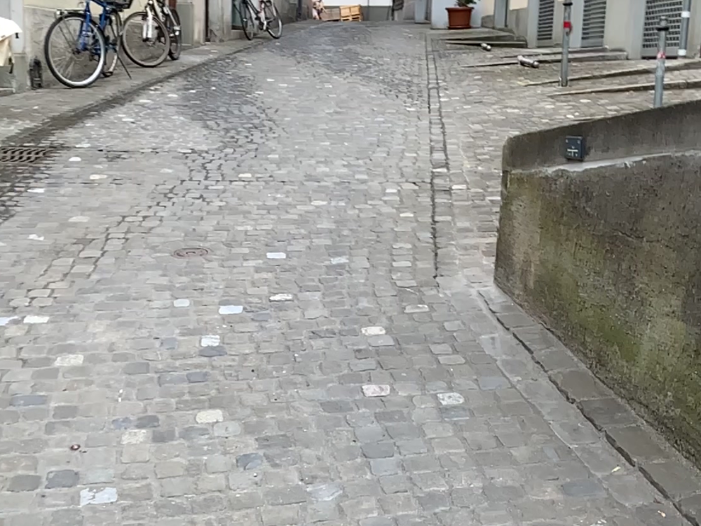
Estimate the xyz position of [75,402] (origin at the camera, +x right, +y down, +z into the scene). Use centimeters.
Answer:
(-90, 45, 326)

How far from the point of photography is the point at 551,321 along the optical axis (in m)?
3.80

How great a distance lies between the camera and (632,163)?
325 centimetres

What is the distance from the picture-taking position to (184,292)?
14.0 ft

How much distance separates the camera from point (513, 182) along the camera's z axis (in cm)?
405

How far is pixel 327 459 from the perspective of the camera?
293 centimetres

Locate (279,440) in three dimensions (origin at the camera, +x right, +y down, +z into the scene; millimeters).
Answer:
(-212, 532, 3039)

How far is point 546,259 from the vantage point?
3.82 m

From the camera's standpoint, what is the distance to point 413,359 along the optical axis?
3.60 metres

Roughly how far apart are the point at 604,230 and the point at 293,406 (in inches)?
46.5

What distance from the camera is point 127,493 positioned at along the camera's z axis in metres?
2.75

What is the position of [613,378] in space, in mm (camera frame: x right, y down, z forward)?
(845, 371, 3329)

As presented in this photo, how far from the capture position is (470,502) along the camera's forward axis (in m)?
2.73
